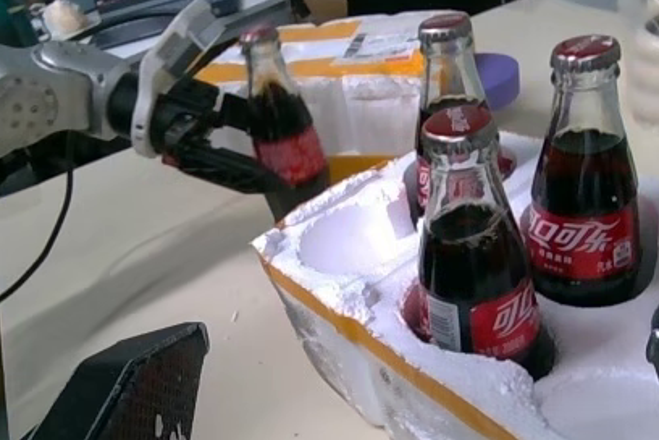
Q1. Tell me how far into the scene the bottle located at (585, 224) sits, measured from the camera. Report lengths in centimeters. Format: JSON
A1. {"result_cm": 28.4}

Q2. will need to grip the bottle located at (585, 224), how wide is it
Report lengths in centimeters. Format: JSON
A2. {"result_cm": 4.2}

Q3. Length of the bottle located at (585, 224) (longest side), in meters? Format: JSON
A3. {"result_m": 0.120}

